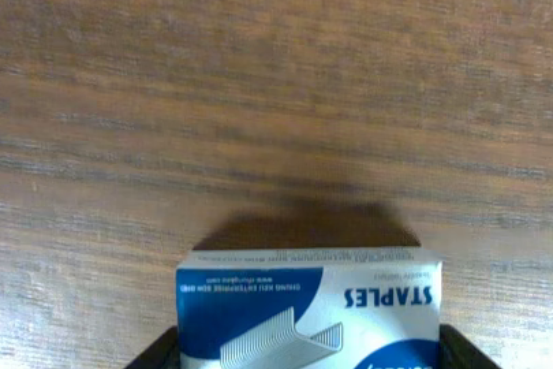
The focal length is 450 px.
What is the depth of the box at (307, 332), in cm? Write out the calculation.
True span ~ 4.8 cm
Opposite edges: (180, 335), (436, 330)
Apparent span = sqrt((436 - 180)**2 + (335 - 330)**2) = 256 px
Distance = focal length * true span / apparent span = 450 * 4.8 / 256 = 8.4 cm
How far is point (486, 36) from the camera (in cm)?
9.4
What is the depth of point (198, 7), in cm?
9.1
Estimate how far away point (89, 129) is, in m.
0.093
